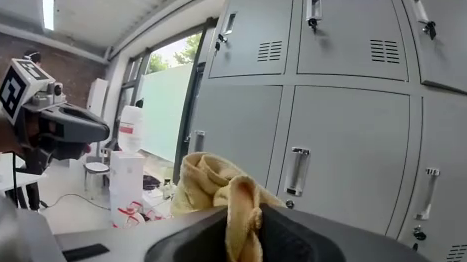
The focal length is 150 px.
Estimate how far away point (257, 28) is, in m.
0.424
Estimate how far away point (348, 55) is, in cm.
29.5
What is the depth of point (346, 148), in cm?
28.0
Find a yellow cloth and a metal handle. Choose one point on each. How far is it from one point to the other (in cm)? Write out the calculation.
Yellow cloth: at (210, 182), depth ≈ 11.4 cm
Metal handle: at (294, 182), depth ≈ 32.1 cm
Difference across the image ≈ 15.5 cm
Depth difference = 32.1 - 11.4 = 20.7 cm
Distance = √(difference across the image² + depth difference²) = √(15.5² + 20.7²) = 25.9 cm
